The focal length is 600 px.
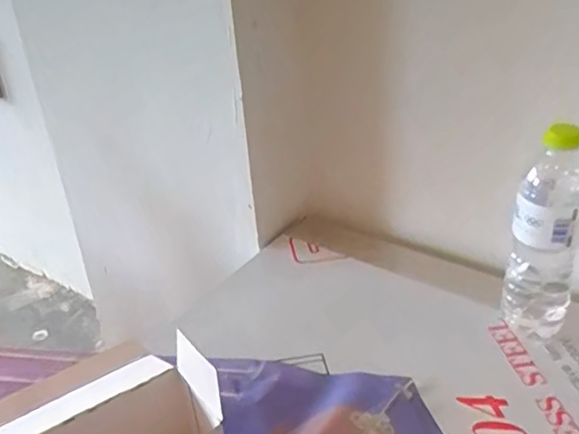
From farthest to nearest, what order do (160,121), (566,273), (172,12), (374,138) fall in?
(160,121) > (172,12) > (374,138) > (566,273)

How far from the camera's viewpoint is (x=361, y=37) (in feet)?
2.581

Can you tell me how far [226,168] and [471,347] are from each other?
835 mm

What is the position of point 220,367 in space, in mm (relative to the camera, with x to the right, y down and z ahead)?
(-71, 156, 621)

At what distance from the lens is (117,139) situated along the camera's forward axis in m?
1.184

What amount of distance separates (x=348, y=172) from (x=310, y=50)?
17.3cm

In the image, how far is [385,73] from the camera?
0.805 m

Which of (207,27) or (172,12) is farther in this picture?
(207,27)

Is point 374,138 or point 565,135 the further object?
point 374,138

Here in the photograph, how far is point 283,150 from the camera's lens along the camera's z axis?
32.41 inches

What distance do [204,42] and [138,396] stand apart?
862 mm

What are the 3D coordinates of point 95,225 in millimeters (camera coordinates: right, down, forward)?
(-453, 19, 1382)

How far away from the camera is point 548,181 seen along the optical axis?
1.900 ft

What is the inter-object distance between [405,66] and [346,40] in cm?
8.5

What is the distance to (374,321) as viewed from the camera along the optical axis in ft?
2.222

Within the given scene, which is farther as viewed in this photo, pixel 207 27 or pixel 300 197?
pixel 207 27

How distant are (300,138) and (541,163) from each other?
33.7 centimetres

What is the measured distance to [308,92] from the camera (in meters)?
0.805

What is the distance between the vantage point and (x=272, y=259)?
779 mm

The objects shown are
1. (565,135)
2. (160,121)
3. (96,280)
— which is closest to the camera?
(565,135)

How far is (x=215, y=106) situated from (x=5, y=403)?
85.0 cm

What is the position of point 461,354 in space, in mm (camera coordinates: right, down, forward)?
(178, 142, 636)

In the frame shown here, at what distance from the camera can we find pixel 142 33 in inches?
40.83
